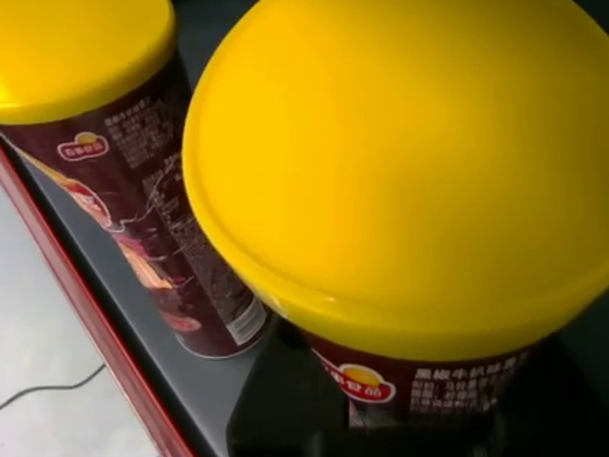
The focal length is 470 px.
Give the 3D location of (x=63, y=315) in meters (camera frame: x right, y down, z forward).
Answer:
(-0.669, 0.246, 1.394)

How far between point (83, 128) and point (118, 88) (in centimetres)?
1.5

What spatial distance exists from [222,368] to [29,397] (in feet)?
4.254

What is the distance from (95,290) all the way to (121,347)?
0.051 metres

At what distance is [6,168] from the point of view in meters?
0.411

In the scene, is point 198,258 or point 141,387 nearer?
point 198,258

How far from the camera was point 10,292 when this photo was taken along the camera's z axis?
1467mm

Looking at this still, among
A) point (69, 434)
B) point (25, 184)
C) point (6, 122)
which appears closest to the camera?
point (6, 122)

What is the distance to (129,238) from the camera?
177mm

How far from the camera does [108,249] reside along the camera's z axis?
0.334m

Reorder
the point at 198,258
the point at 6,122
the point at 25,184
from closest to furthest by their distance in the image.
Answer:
the point at 6,122
the point at 198,258
the point at 25,184

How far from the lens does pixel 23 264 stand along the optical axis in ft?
4.937

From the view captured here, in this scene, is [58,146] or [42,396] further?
[42,396]

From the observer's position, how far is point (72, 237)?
0.352m

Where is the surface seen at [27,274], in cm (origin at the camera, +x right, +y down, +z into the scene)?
(-81.6, 13.6, 148.6)

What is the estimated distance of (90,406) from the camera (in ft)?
4.134

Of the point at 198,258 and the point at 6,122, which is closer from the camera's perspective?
the point at 6,122

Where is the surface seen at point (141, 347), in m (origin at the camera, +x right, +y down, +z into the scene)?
(-0.094, 0.070, 0.286)

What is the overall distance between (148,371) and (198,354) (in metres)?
0.037

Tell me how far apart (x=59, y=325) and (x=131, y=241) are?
4.524ft

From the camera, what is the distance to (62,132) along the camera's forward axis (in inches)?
5.34

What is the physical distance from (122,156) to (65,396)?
135.3 cm

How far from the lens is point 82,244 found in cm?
34.3
